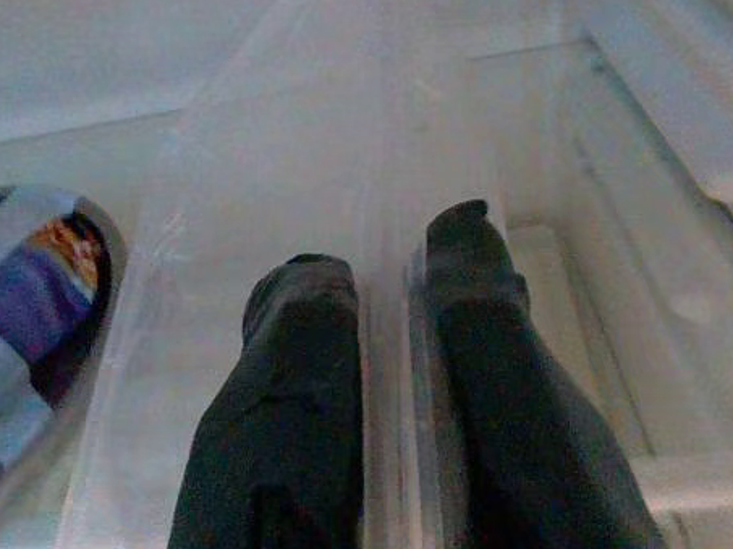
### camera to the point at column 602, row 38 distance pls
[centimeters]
I'd say 29.4 cm.

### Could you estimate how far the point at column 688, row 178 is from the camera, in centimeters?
It's roughly 23.7 cm from the lens.

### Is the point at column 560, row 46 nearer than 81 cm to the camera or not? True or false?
true

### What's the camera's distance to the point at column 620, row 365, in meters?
The point at column 620, row 365 sits about 0.351 m away.

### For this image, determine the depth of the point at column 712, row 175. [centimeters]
That's 21.6 cm.

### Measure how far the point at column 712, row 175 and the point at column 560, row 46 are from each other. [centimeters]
It's about 15.4 cm.

